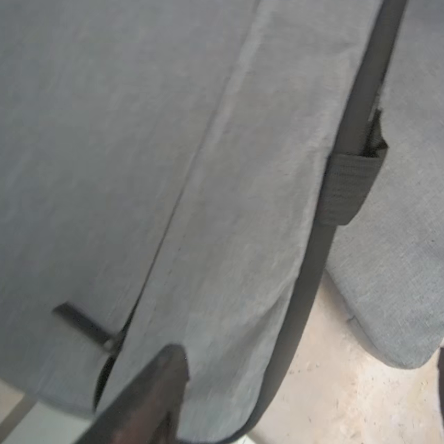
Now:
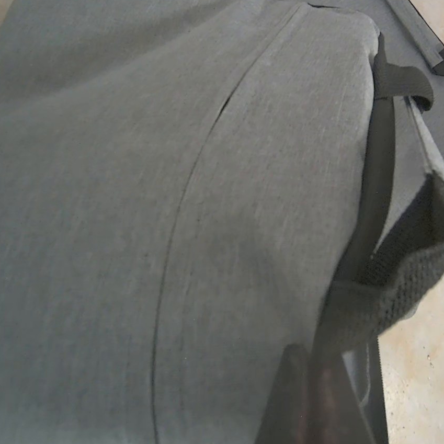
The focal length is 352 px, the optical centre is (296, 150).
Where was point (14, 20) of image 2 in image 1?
out of view
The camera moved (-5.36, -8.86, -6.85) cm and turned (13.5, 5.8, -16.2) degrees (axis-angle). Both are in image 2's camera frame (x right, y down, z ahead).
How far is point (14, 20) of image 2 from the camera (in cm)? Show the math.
Match in image 1: out of view, so can't triangulate
Estimated depth ≈ 26.5 cm
